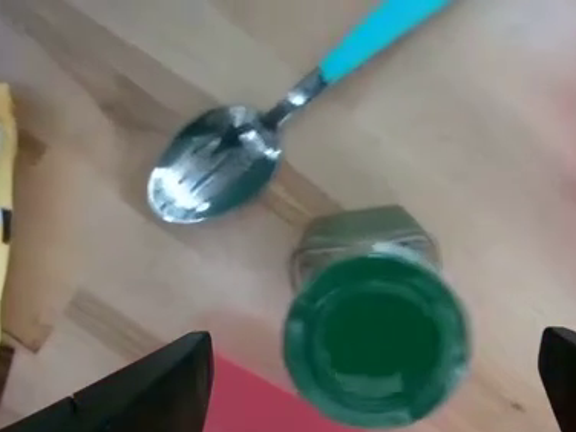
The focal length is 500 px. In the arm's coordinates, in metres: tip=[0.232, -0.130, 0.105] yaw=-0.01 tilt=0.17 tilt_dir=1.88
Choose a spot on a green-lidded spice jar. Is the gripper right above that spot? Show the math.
Green-lidded spice jar: at (374, 331)
Going straight down, the gripper lands at: (387, 342)
Error right in the picture ≈ -0.003 m
Error up in the picture ≈ 0.003 m
Picture right, in the arm's axes = (cos(yaw), sin(yaw)) = (cos(-0.01), sin(-0.01)) = (1.000, -0.010)
Picture up, in the arm's axes = (-sin(yaw), cos(yaw)) = (0.010, 1.000)
Move = error right × picture right + error up × picture up = -0.003 × (1.000, -0.010) + 0.003 × (0.010, 1.000) = (-0.003, 0.003) m
New position = tip + move = (0.232, -0.130) + (-0.003, 0.003) = (0.229, -0.127) m
Length of the move = √((-0.003)² + 0.003²) = 0.004 m
Lined up (within 0.02 m)? 0.004 < 0.02, so yes
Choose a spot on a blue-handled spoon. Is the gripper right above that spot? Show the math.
Blue-handled spoon: at (267, 124)
Going straight down, the gripper lands at: (387, 342)
Error right in the picture ≈ -0.048 m
Error up in the picture ≈ 0.059 m
Picture right, in the arm's axes = (cos(yaw), sin(yaw)) = (cos(-0.01), sin(-0.01)) = (1.000, -0.010)
Picture up, in the arm's axes = (-sin(yaw), cos(yaw)) = (0.010, 1.000)
Move = error right × picture right + error up × picture up = -0.048 × (1.000, -0.010) + 0.059 × (0.010, 1.000) = (-0.047, 0.059) m
New position = tip + move = (0.232, -0.130) + (-0.047, 0.059) = (0.185, -0.071) m
Length of the move = √((-0.047)² + 0.059²) = 0.075 m
Lined up (within 0.02 m)? 0.075 ≥ 0.02, so no
